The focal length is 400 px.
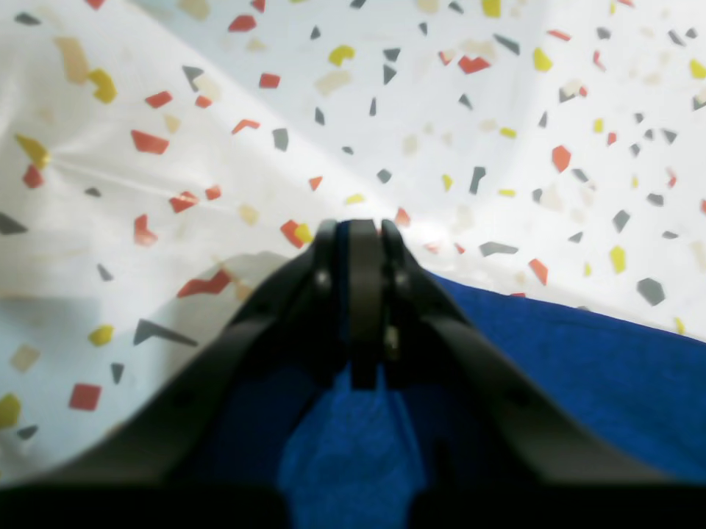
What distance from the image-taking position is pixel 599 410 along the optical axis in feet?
0.641

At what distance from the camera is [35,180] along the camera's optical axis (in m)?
0.151

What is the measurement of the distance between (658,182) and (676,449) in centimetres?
14.1

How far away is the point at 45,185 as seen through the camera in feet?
0.499

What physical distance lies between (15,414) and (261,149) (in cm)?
13.9

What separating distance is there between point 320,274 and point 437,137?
0.402 ft

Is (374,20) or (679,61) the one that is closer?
(374,20)

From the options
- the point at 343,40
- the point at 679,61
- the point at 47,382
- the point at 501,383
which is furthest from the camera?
the point at 679,61

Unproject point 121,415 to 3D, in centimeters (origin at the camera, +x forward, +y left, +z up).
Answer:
(15.4, 9.0, -5.9)

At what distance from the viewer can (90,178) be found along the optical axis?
0.157 meters

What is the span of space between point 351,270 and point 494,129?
139 mm

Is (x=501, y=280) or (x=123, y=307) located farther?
(x=501, y=280)

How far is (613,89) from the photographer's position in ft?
0.700

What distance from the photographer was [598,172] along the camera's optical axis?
0.679 ft

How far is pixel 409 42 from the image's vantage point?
7.57 inches

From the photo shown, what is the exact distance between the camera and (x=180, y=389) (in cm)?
6.4

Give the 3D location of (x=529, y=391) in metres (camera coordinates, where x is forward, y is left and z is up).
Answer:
(0.064, -0.028, -0.021)

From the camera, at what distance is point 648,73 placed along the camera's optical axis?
0.718ft

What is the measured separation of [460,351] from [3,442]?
0.563 feet

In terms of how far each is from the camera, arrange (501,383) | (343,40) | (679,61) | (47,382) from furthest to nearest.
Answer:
(679,61)
(343,40)
(47,382)
(501,383)

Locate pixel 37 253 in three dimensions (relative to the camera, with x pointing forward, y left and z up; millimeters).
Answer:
(150, 119, 4)

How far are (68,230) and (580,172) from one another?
0.772ft
